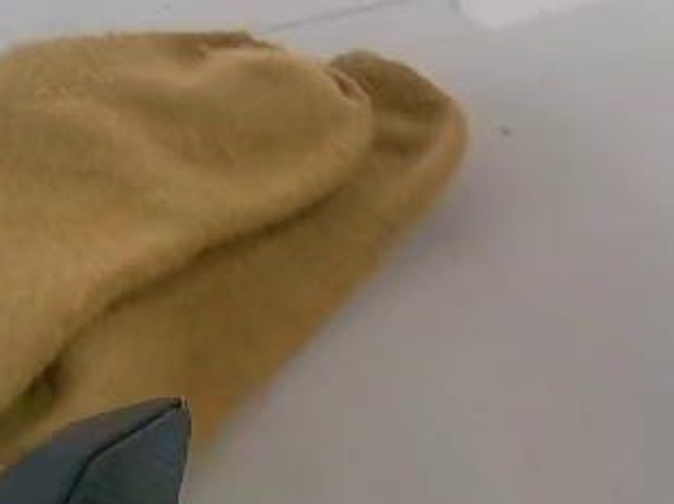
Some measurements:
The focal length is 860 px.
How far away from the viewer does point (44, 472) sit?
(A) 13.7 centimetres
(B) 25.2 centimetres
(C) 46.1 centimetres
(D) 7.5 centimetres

(D) 7.5 centimetres

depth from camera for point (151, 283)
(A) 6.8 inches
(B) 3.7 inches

(A) 6.8 inches

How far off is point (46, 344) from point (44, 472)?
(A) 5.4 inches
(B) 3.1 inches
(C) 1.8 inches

(B) 3.1 inches

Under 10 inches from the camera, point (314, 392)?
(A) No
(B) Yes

(B) Yes

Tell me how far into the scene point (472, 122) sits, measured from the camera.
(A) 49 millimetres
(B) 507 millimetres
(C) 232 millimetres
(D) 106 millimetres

(C) 232 millimetres

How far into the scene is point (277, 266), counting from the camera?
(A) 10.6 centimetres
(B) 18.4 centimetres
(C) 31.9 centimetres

(B) 18.4 centimetres

